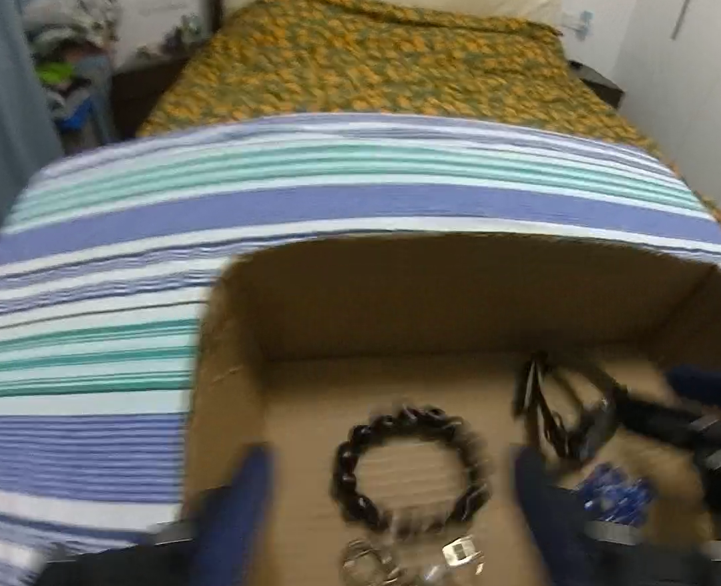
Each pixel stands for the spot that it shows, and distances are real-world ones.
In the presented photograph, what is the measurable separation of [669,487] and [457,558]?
15.1cm

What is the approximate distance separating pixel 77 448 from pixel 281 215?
0.227 m

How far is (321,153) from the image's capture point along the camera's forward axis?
390 mm

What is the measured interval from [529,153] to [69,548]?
1.775ft

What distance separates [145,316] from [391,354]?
0.550ft

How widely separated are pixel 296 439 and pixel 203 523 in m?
0.128

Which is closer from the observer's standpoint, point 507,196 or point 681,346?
point 681,346

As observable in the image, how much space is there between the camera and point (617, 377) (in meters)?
0.238

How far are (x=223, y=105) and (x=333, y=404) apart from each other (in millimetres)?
1188

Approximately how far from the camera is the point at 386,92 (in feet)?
4.093

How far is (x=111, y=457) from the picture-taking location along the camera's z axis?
0.190 metres

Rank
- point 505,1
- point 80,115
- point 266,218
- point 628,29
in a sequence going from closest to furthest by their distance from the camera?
point 266,218 < point 80,115 < point 505,1 < point 628,29

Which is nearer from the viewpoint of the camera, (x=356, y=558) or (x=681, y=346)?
(x=356, y=558)

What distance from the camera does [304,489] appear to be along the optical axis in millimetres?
188

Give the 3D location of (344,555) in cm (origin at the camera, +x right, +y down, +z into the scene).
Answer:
(-0.9, 12.3, 16.6)

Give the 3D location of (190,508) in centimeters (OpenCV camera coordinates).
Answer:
(-5.5, 6.6, 11.0)

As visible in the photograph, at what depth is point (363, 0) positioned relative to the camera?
5.093ft

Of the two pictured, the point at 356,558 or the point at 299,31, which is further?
the point at 299,31

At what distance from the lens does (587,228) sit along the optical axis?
13.62 inches

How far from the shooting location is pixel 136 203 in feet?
1.103

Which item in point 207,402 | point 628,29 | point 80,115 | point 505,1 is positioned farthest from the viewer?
point 628,29

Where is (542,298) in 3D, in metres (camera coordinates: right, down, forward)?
(0.096, 0.001, 0.204)

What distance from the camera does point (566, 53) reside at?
199.3 centimetres
